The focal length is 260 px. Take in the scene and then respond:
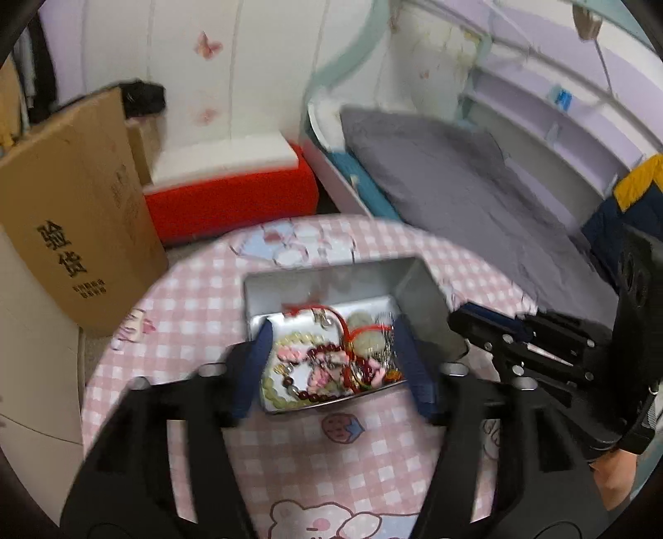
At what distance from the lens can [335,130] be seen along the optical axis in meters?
1.08

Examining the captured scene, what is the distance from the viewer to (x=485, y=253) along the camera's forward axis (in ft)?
2.21

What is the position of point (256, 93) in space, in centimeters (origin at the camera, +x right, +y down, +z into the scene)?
(-36.9, -77.5, 101.4)

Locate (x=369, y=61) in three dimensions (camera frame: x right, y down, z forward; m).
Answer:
(0.194, -1.032, 1.066)

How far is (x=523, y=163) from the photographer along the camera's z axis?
1.23 metres

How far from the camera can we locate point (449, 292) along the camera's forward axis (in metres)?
0.28

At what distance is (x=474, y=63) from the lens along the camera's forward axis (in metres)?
1.21

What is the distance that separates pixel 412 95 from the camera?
4.306 ft

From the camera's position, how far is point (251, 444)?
14.4 centimetres

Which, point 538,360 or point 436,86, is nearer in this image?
point 538,360

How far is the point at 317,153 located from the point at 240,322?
1070 millimetres

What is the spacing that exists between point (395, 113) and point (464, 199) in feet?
1.89

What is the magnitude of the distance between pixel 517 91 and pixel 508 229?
111.4 cm

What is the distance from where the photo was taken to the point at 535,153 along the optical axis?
1.12 metres

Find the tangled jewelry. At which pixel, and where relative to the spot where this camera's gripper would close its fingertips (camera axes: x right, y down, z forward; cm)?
(331, 365), offset (-0.1, 5.1, 5.9)

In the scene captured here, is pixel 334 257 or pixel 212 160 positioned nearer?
pixel 334 257

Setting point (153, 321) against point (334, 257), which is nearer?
point (153, 321)

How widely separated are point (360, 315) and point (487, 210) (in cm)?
83.5
